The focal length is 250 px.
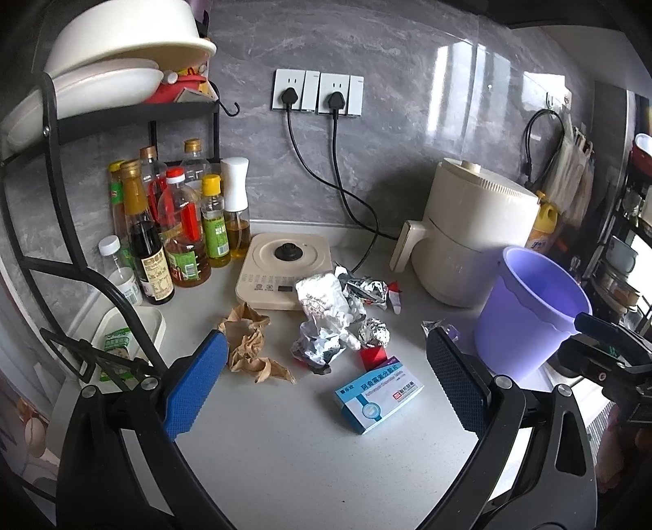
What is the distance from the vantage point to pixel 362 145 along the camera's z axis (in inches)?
18.95

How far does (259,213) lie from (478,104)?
584 millimetres

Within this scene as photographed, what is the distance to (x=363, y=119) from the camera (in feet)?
1.473

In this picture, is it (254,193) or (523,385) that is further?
(254,193)

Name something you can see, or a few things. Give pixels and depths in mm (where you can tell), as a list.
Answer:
- white crumpled wrapper [326,310]
- blue-and-white medicine box [379,394]: 273 mm
- small red scrap [373,356]: 321 mm
- foil ball [375,331]: 348 mm
- pale table [285,449]: 223 mm

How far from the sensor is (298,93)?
1.324 ft

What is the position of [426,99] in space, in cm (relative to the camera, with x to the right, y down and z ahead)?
(21.7, -34.6, 42.2)

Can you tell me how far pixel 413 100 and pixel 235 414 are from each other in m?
0.627

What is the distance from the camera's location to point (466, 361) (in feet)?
0.250

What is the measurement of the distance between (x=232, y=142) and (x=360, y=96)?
0.276 meters

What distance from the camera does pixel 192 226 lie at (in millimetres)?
373

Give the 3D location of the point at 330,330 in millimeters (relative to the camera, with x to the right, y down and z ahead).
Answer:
(7, 91, 328)

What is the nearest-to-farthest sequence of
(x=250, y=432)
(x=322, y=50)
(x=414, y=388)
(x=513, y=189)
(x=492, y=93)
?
(x=250, y=432) < (x=414, y=388) < (x=513, y=189) < (x=322, y=50) < (x=492, y=93)

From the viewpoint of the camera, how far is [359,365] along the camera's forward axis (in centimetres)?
33.4

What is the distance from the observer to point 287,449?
8.73 inches

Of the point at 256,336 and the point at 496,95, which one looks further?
the point at 496,95

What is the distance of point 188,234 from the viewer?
0.383m

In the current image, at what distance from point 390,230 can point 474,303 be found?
26.7 cm
